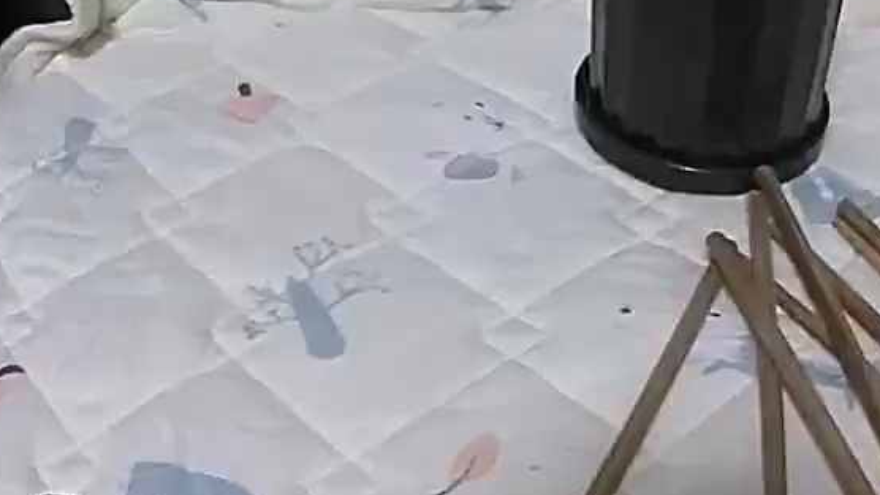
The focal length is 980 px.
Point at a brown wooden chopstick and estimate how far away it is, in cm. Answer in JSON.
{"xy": [706, 288], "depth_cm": 35.2}
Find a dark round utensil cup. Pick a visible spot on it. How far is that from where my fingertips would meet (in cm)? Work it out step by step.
Where the fingertips would meet: pixel (507, 467), depth ≈ 13.1 cm
Dark round utensil cup: pixel (706, 67), depth ≈ 35.9 cm
Forward = object depth - fingertip depth = 35.9 - 13.1 = 22.8 cm
Right of the fingertips ≈ 7.4 cm
Down from the fingertips ≈ -9.0 cm
Distance = sqrt(forward^2 + right^2 + down^2) = sqrt(22.8^2 + 7.4^2 + (-9.0)^2) = 25.6 cm
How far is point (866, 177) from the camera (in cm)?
40.0
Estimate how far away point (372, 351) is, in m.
0.333
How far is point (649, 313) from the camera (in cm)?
34.4
